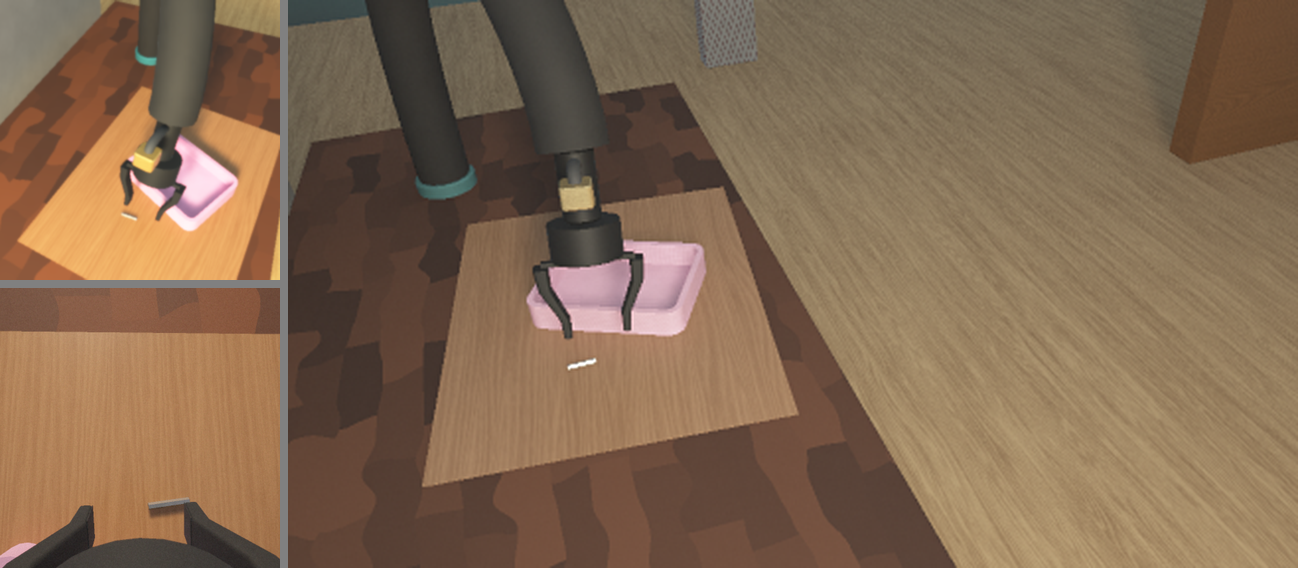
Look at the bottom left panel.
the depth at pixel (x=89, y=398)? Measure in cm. It's 22.1 cm away.
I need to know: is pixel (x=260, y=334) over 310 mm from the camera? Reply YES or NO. NO
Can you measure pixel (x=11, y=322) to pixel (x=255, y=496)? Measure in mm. That's roughly 245 mm.
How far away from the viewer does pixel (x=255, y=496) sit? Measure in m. Approximately 0.218 m.
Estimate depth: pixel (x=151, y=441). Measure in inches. Its depth is about 8.6 in.
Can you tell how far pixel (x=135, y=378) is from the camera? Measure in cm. That's 22.7 cm.
